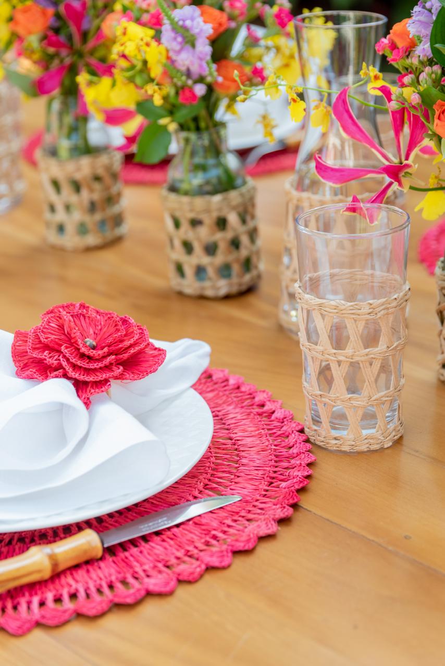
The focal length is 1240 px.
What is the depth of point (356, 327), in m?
0.789
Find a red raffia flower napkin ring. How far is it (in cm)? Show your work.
Pixel: (85, 349)
Edge pixels: (12, 345), (164, 352)
Span in the image = √((164 - 12)² + (352 - 345)²) = 152 px
Physical span ≈ 9.8 cm
Depth = focal length · physical span / span in the image = 1240 · 9.8 / 152 = 79.9 cm
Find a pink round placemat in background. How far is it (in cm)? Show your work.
Pixel: (160, 170)
Edge pixels: (24, 158), (294, 168)
Span in the image = √((294 - 24)² + (168 - 158)²) = 270 px
Physical span ≈ 30.3 cm
Depth = focal length · physical span / span in the image = 1240 · 30.3 / 270 = 139.2 cm
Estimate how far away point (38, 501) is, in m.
0.735
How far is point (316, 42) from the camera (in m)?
0.913
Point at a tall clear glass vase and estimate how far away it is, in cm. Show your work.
Pixel: (332, 72)
Edge pixels: (289, 330), (348, 11)
Span in the image = √((348 - 289)² + (330 - 11)²) = 324 px
Physical span ≈ 24.7 cm
Depth = focal length · physical span / span in the image = 1240 · 24.7 / 324 = 94.5 cm
